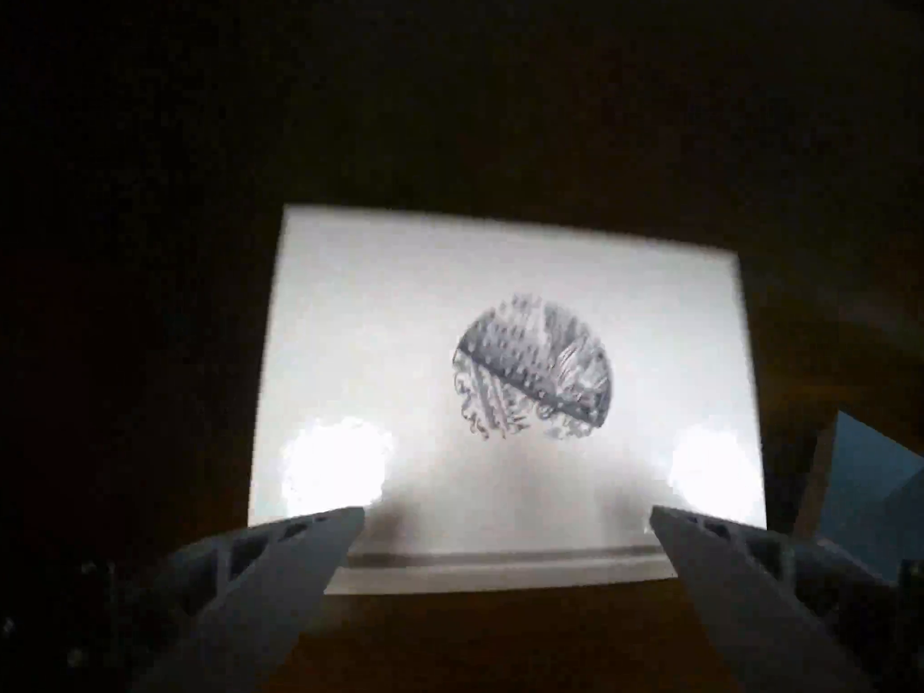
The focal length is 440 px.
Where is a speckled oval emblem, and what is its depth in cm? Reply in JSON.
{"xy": [528, 363], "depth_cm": 20.3}
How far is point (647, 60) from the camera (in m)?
0.192
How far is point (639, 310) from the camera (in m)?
0.229
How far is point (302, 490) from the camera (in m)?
0.166
